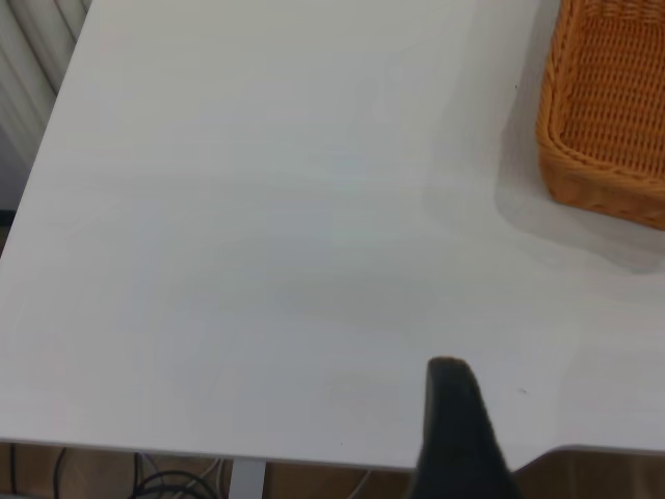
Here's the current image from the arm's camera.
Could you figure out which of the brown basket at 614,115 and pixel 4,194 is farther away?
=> pixel 4,194
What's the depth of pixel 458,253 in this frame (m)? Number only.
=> 0.526
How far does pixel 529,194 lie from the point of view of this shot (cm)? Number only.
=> 55.2
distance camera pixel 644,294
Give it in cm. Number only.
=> 50.9
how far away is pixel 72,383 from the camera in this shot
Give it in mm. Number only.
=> 475
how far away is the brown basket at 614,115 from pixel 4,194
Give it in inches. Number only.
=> 38.1
